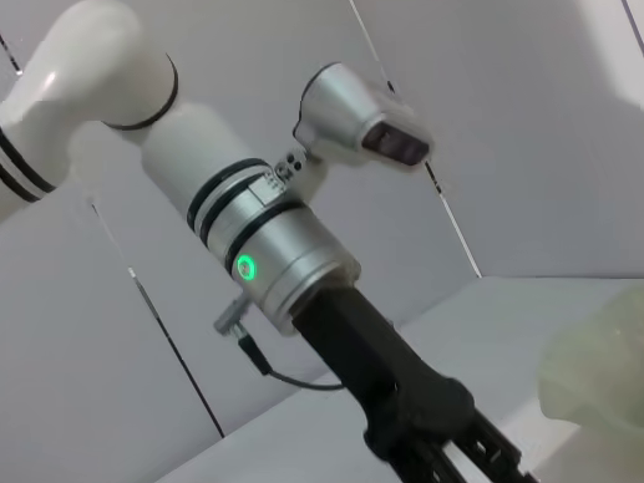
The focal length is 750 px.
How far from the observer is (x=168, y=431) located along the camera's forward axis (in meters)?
0.934

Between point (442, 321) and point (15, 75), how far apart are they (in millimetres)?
575

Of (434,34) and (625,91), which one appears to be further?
(434,34)

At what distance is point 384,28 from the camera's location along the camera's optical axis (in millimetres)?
953

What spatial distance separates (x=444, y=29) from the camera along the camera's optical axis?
33.47 inches

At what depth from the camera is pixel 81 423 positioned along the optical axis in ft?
2.956

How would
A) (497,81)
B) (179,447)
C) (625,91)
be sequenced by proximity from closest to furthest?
(625,91) < (497,81) < (179,447)

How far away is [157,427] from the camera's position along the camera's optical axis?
0.930 m

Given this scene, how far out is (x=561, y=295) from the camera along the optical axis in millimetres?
825

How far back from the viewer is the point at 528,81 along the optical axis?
771mm

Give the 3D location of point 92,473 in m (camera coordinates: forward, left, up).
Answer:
(0.903, 0.271, -0.275)

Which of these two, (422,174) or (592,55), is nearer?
(592,55)

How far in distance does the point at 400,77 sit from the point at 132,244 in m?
0.396

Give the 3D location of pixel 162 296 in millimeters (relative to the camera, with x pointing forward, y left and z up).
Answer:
(931, 195, -68)

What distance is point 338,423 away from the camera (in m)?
0.782

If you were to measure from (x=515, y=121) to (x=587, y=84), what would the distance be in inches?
4.90

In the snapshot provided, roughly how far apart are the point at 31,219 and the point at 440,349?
489 millimetres

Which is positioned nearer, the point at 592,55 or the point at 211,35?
the point at 592,55

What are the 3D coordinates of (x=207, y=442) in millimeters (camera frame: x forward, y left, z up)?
(949, 143, -253)

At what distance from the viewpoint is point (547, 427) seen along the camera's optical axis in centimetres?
56.9

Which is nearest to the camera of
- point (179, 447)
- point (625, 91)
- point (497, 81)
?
point (625, 91)

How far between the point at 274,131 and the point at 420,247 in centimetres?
25.2

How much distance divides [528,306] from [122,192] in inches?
19.37
